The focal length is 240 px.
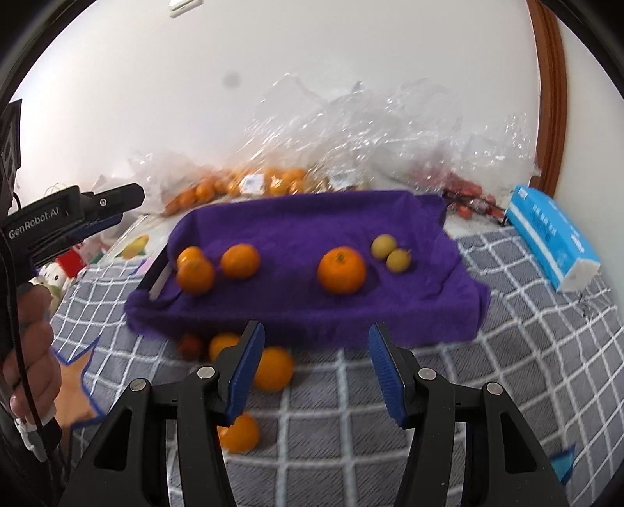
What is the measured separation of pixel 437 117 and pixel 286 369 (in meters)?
0.328

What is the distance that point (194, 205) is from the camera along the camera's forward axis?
43.3 centimetres

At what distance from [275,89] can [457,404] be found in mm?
431

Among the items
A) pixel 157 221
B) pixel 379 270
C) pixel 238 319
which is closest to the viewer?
pixel 238 319

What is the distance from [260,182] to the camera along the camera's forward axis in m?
0.398

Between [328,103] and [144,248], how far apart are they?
41.5 centimetres

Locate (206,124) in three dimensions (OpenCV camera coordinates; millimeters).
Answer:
(-243, -312, 422)

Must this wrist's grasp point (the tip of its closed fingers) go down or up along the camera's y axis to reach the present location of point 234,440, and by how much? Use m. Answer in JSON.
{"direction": "down", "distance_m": 0.072}

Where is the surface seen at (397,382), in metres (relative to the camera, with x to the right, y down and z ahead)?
(0.028, 0.039, 0.072)

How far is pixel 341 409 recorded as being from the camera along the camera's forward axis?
5.69 inches

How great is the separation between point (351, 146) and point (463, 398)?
0.356 m

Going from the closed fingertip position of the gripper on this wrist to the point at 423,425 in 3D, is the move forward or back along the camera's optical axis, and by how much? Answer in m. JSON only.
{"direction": "back", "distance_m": 0.079}

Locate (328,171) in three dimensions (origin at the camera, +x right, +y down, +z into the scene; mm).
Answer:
(19, -151, 360)

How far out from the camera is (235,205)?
0.328 meters

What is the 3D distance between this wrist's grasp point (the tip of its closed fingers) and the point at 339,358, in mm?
62

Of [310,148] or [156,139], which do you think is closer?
[310,148]

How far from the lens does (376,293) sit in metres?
0.218

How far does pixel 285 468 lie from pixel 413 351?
0.129 metres

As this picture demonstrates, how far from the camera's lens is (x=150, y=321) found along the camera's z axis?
0.597ft

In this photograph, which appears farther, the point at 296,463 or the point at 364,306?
the point at 364,306

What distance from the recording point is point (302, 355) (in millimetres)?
183

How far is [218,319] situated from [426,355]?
16.6 centimetres

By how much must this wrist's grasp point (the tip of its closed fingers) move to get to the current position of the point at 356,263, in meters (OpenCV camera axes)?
(0.033, -0.039, 0.076)

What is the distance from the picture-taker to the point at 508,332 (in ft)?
0.517

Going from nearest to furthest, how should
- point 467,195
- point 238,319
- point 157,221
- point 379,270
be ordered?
1. point 238,319
2. point 379,270
3. point 467,195
4. point 157,221

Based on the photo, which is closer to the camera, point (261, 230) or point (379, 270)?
point (379, 270)

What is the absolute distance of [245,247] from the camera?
0.807 feet
